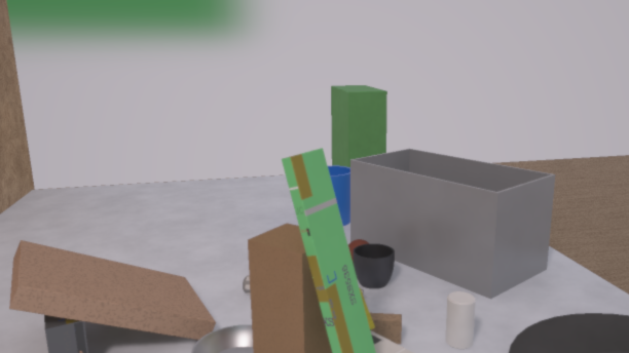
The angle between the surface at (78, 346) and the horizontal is 90°.
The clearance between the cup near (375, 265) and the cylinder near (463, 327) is 4.9 inches.
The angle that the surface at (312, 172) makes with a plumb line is 17°.
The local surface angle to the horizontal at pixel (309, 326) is 90°.
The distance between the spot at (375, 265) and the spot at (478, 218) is 5.5 inches.
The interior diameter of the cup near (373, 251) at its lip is 2.0 inches.
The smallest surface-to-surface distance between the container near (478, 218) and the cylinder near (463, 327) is 4.0 inches.
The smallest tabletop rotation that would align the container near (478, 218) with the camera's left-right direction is 52°.
